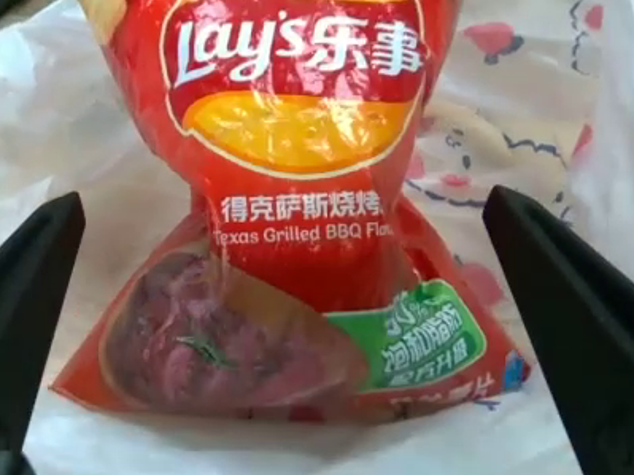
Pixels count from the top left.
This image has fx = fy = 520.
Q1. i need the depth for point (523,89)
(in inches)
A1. 11in

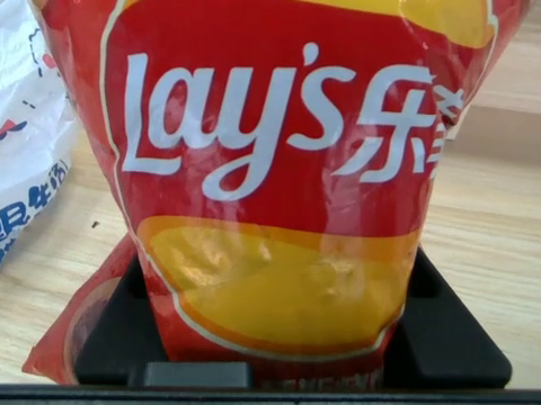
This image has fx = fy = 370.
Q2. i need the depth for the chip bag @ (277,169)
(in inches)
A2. 2in

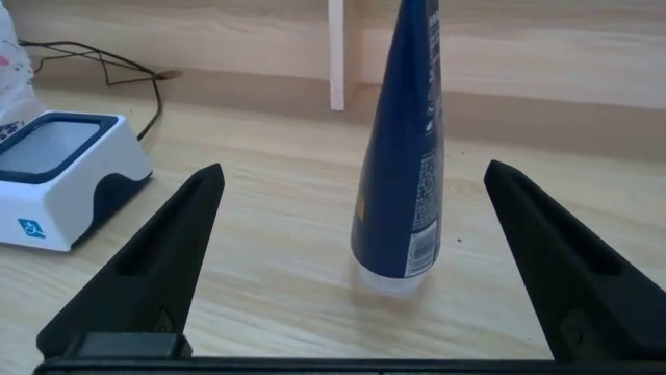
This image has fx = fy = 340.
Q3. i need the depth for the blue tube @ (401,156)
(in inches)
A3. 6in

